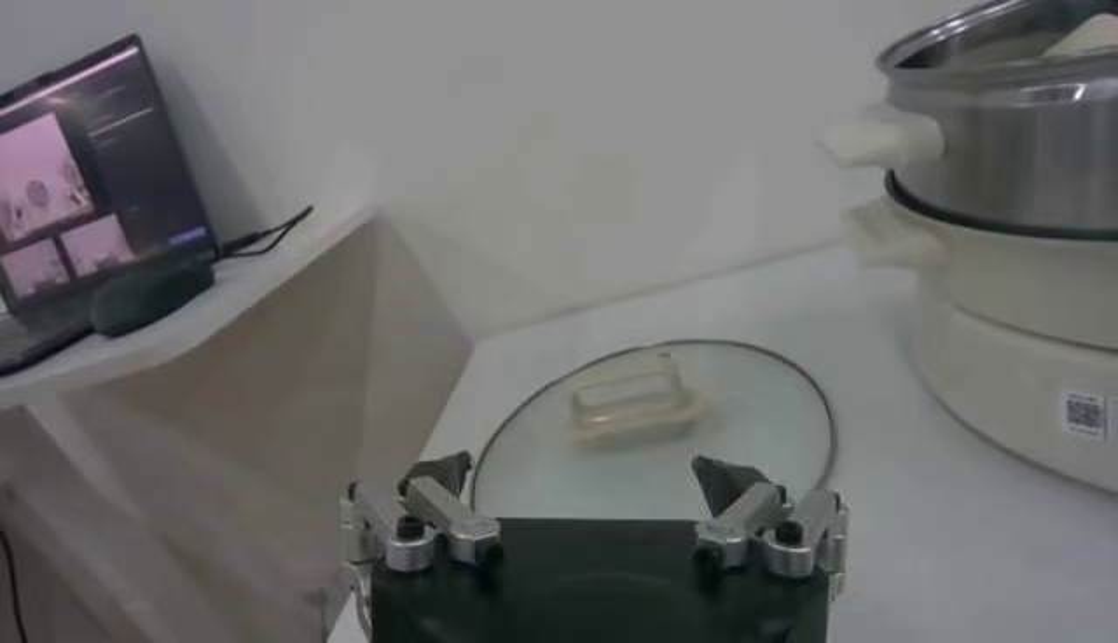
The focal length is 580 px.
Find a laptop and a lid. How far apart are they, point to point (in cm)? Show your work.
Laptop: at (102, 214), depth ≈ 68.6 cm
Lid: at (587, 456), depth ≈ 45.9 cm
Difference across the image ≈ 62.3 cm
Depth difference = 68.6 − 45.9 = 22.7 cm
Distance = √(difference across the image² + depth difference²) = √(62.3² + 22.7²) = 66.3 cm
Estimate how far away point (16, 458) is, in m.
0.809
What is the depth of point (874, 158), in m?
0.291
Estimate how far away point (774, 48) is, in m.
0.555
